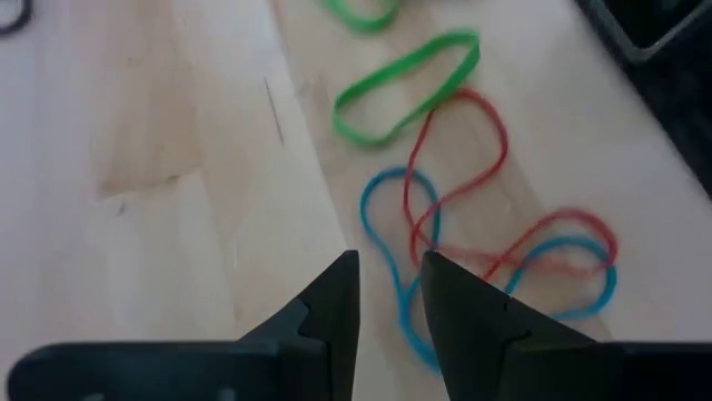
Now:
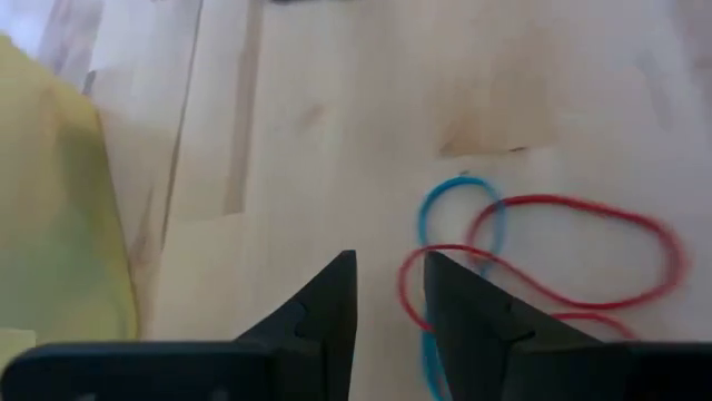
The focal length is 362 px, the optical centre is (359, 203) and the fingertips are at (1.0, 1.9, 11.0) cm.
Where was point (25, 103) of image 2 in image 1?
out of view
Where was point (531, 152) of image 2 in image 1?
[181, 179]
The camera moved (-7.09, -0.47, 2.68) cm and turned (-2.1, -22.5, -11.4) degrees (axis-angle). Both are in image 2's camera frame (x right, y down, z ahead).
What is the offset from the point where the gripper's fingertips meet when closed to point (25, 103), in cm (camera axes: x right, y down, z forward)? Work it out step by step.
In image 1: out of view, so can't triangulate
Estimated depth ≈ 16.6 cm
Right of the camera ≈ -15.6 cm
Down from the camera ≈ -4.7 cm
Offset = (right, down, depth) - fingertips = (-15.6, -4.7, 16.6) - (1.0, 1.9, 11.0) = (-16.6, -6.6, 5.6) cm
Is that point where the fingertips would close? no
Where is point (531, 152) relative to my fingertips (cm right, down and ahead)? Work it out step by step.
In image 1: (181, 179)
Lens distortion: small
Without the rotation = (181, 179) rotated by (2.1, 22.5, 11.4) degrees = (343, 150)
Parallax in x = 343 - 531 = -188 px
Pixels from centre = 343 - 359 = -16 px
Depth = (focal length × move right - pixels from centre × move ahead) / parallax = (362 × (-7.09) - (-16) × 2.68) / (-188) = (-2566.58 - (-42.88)) / (-188) = -2523.7 / (-188) = 13.4 cm
Right of the camera = (x - centre x) × depth / focal length = (531 - 359) × 13.4 / 362 = 6.4 cm
Down from the camera = (y - centre y) × depth / focal length = (152 - 203) × 13.4 / 362 = -1.9 cm
Offset = (right, down, depth) - fingertips = (6.4, -1.9, 13.4) - (1.0, 1.9, 11.0) = (5.4, -3.8, 2.4) cm
Is that point where the fingertips would close? no
